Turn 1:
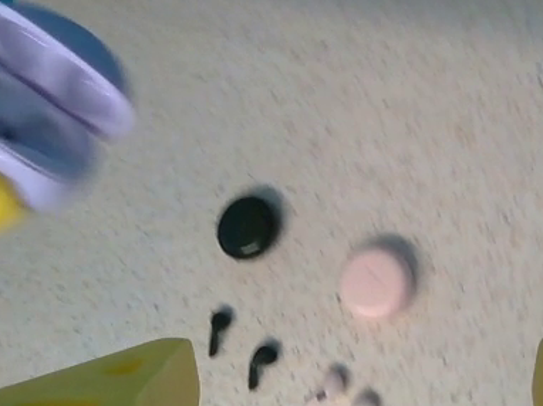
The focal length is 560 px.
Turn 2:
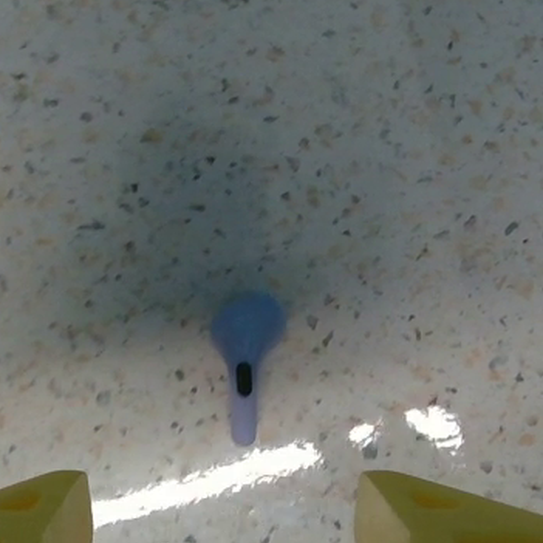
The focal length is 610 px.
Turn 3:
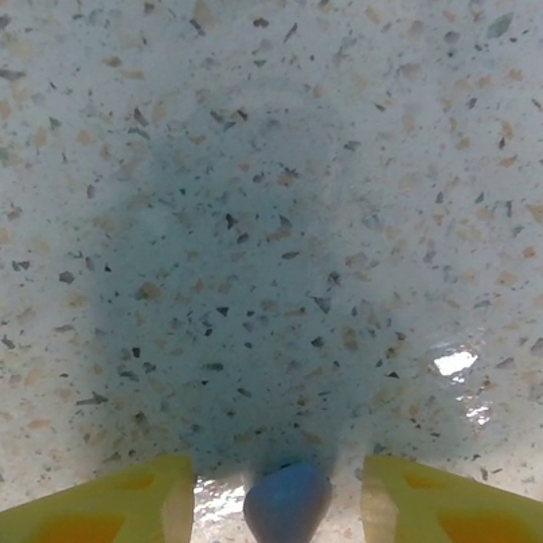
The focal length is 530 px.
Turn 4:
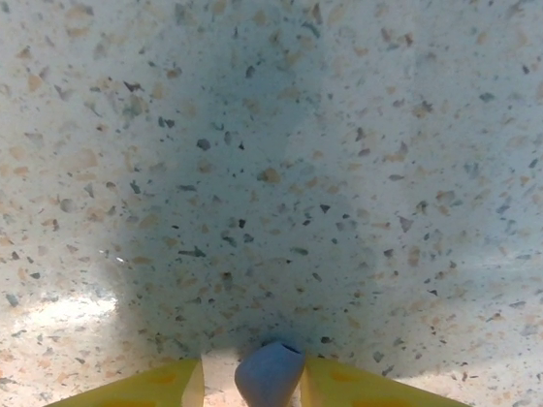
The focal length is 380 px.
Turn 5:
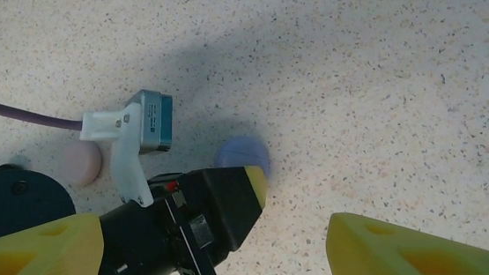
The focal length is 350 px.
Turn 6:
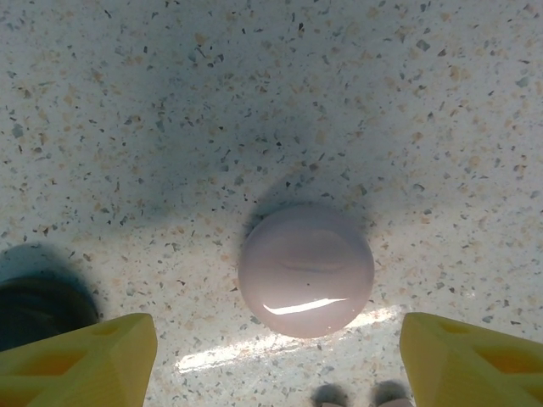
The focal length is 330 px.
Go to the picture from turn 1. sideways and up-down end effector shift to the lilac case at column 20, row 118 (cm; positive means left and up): [8.9, 1.8]
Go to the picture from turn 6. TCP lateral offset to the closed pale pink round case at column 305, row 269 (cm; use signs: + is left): -1.0
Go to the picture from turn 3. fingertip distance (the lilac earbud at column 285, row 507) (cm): 0.5
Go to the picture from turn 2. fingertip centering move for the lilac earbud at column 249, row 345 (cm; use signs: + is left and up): [-0.6, 0.5]
